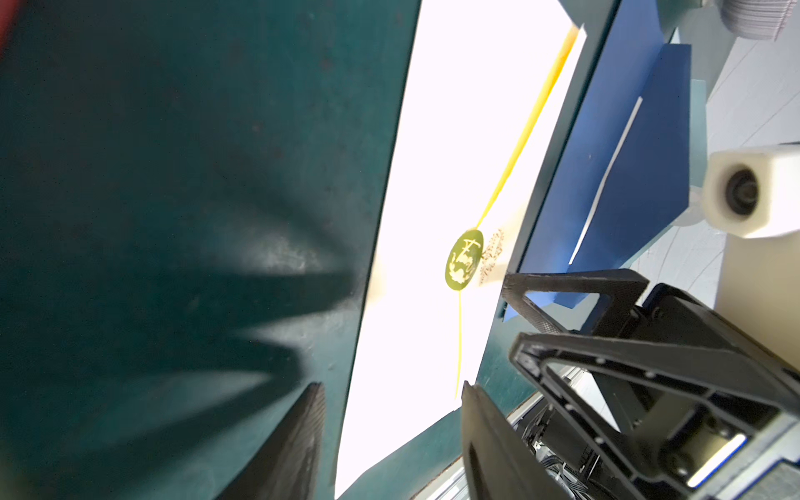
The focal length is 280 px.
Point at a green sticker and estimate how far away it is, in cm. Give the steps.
Pixel: (465, 254)
Opposite edges: (453, 289), (474, 229)
Apparent size = √((474 − 453)² + (289 − 229)²) = 64 px
Actual size ≈ 3.1 cm
Distance from the camera = focal length × actual size / apparent size = 280 × 3.1 / 64 = 13.6 cm
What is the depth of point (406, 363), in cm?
13.9
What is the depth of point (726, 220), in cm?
11.8
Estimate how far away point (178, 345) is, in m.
0.07
